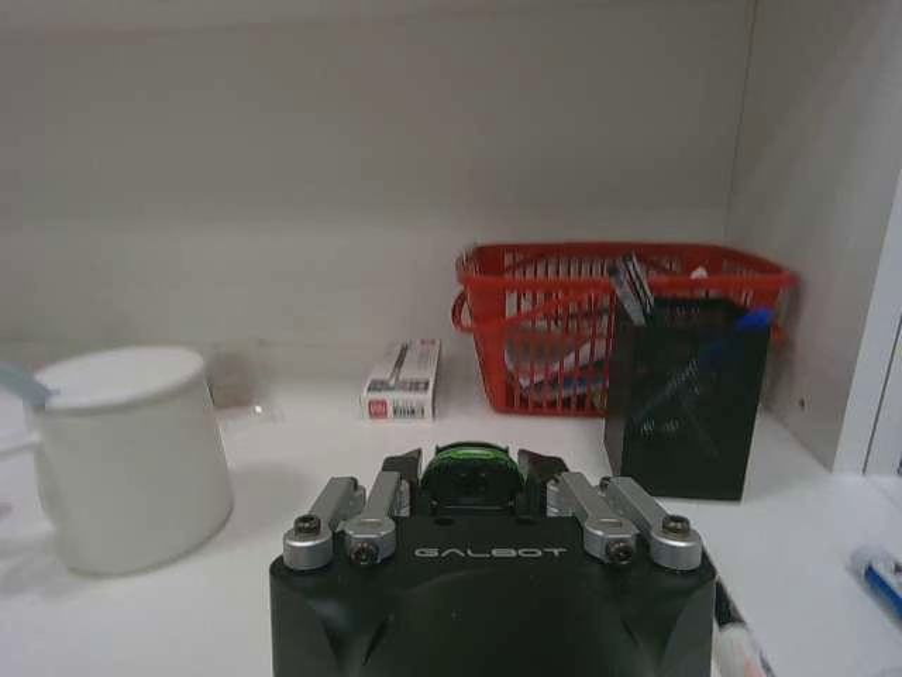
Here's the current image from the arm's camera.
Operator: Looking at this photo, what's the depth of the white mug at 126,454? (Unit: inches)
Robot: Looks like 10.3 in.
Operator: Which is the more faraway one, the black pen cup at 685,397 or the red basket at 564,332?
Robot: It would be the red basket.
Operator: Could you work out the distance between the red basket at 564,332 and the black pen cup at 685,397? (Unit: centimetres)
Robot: Estimated: 11.2 cm.
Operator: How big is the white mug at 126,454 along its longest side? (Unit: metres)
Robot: 0.123 m end to end.
